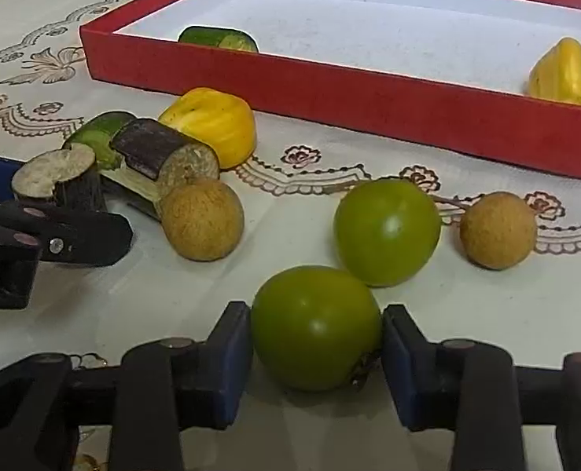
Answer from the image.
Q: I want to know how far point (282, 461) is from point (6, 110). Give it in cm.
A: Best guess: 28.0 cm.
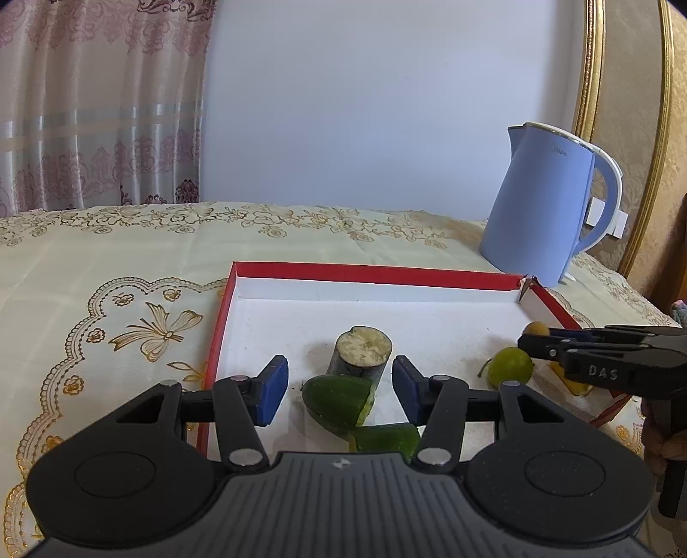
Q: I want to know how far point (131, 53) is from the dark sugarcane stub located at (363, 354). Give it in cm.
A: Best guess: 102.9 cm.
